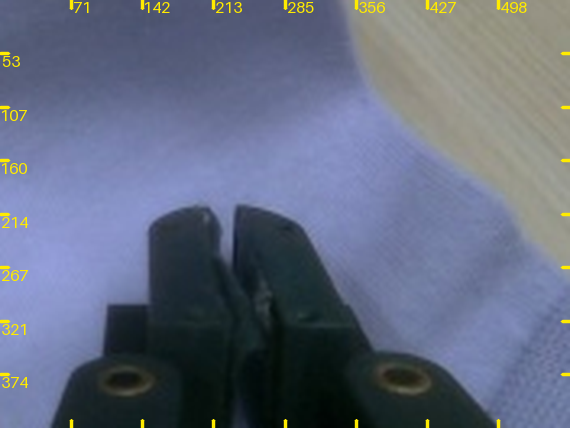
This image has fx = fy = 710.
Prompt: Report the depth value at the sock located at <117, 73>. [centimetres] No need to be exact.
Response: 12 centimetres.

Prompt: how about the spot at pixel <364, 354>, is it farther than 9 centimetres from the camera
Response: No.

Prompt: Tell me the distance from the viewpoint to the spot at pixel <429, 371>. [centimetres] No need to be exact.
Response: 7 centimetres.

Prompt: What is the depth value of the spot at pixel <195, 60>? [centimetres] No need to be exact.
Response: 12 centimetres.

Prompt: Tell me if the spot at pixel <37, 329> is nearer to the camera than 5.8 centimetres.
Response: No.

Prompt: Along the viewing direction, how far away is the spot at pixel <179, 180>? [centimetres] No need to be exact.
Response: 11 centimetres.

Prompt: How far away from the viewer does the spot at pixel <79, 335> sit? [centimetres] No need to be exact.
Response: 10 centimetres.

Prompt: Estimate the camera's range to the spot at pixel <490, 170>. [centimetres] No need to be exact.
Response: 14 centimetres.

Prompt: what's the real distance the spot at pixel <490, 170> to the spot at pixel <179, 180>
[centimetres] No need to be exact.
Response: 6 centimetres.

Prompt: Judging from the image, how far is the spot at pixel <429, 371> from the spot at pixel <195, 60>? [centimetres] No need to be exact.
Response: 7 centimetres.

